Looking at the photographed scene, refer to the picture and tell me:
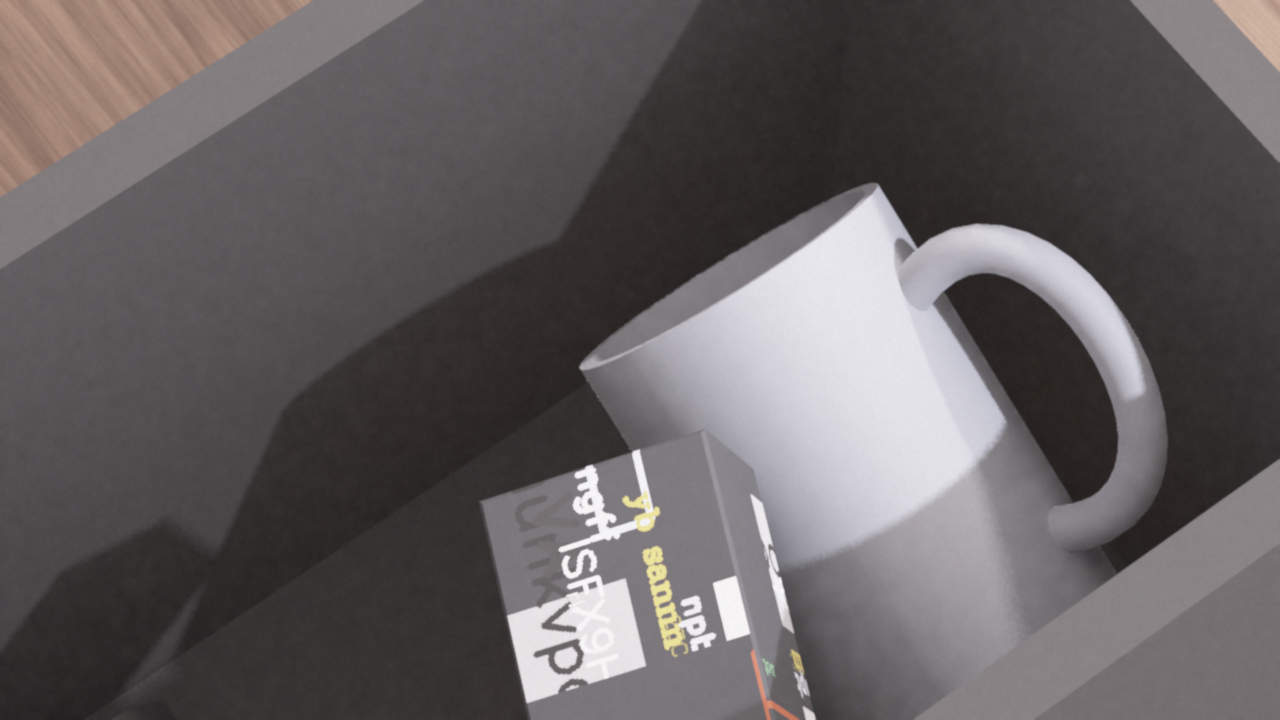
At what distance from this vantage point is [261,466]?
96.7 centimetres

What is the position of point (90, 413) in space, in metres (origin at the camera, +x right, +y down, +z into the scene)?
(-0.113, 0.011, 0.892)

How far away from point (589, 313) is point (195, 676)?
0.125 meters

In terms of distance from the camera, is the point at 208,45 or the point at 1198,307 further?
the point at 208,45

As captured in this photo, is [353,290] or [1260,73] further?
[353,290]

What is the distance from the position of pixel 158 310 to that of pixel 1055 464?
0.253m

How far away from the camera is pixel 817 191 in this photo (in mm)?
1050

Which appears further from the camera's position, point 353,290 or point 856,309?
point 353,290

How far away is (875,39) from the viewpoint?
974 mm

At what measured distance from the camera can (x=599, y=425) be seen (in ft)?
3.431

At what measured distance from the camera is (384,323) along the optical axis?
3.117 feet

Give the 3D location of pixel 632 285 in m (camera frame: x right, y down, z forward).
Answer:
(-0.002, -0.017, 1.022)

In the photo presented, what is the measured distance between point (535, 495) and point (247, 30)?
0.926ft

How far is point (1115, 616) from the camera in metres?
0.789

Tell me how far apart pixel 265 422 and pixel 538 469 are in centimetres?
10.8

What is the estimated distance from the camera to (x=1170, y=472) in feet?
3.188

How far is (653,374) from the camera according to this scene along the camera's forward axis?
0.875m
